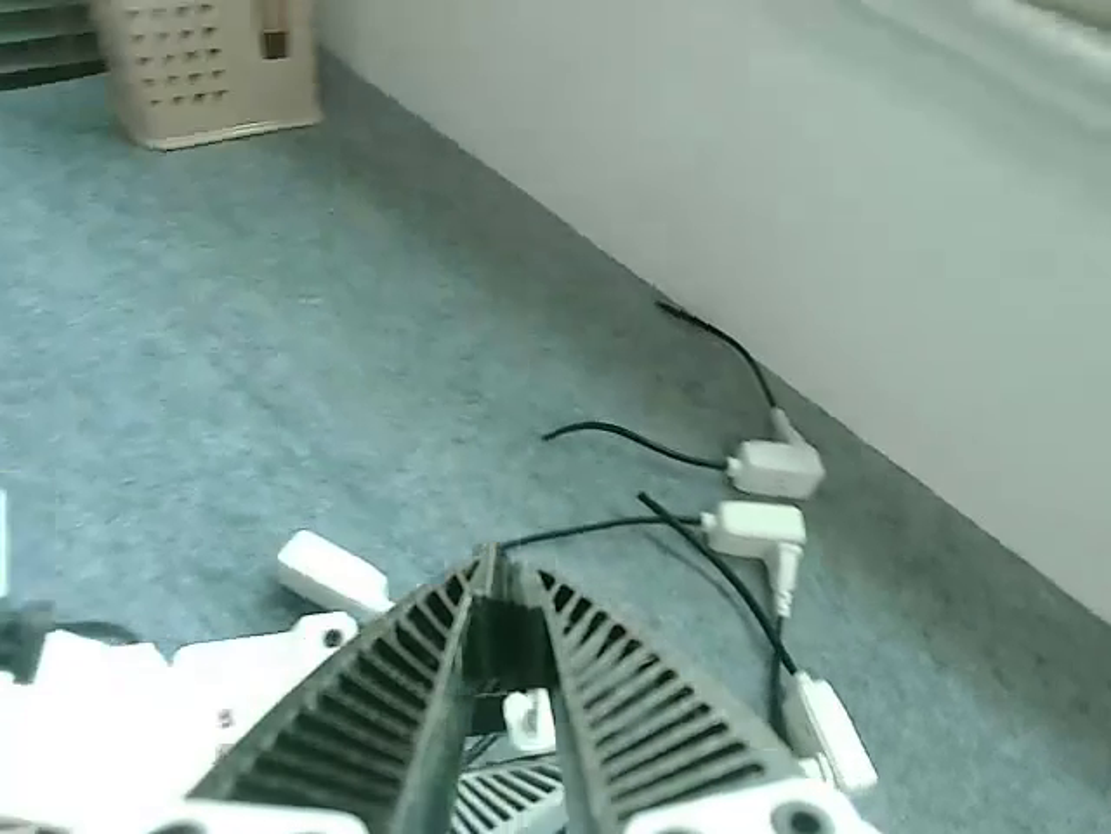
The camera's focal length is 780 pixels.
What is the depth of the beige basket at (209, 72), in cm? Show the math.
True size ~ 13.8 cm
Edges: (112, 76), (316, 60)
Size in the image = sqrt((316 - 112)**2 + (76 - 60)**2) = 205 px
Depth = focal length * true size / size in the image = 780 * 13.8 / 205 = 52.5 cm
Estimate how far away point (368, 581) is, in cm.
36.2
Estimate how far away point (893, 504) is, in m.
0.507
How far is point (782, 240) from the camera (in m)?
0.511
